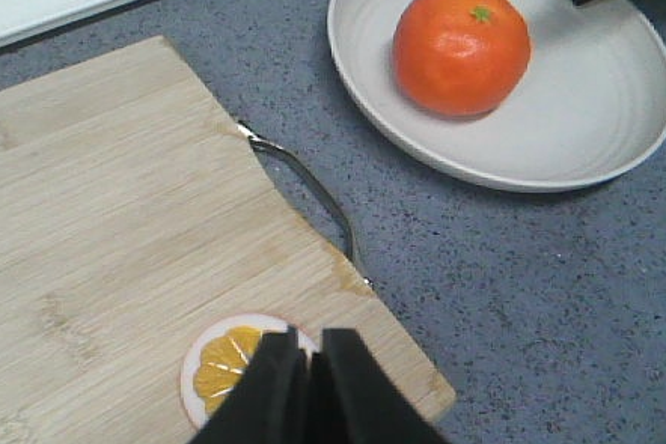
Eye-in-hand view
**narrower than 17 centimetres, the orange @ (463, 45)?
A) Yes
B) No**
A

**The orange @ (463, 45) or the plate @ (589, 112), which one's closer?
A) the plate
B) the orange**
B

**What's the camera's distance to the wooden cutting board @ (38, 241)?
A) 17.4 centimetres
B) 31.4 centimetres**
B

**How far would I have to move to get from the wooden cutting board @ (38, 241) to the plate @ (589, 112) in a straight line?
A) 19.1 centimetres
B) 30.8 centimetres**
B

